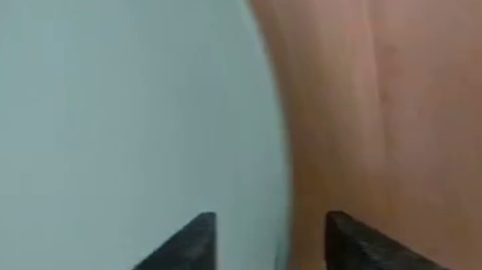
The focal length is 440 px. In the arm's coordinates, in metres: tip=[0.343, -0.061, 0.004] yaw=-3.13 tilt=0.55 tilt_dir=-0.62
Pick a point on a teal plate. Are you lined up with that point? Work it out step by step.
Teal plate: pixel (51, 116)
Going straight down, the gripper lands at: (281, 233)
Offset right in the image ≈ -0.084 m
Offset up in the image ≈ 0.034 m
Image right, in the arm's axes = (cos(yaw), sin(yaw)) = (cos(-3.13), sin(-3.13)) = (-1.000, -0.012)
Image up, in the arm's axes = (-sin(yaw), cos(yaw)) = (0.012, -1.000)
Move = offset right * image right + offset up * image up = -0.084 * (-1.000, -0.012) + 0.034 * (0.012, -1.000) = (0.084, -0.033) m
Goal = tip + move = (0.343, -0.061) + (0.084, -0.033) = (0.427, -0.094) m
Length of the move = sqrt(0.084^2 + (-0.033)^2) = 0.090 m
Lined up (within 0.02 m)? 0.090 >= 0.02, so no
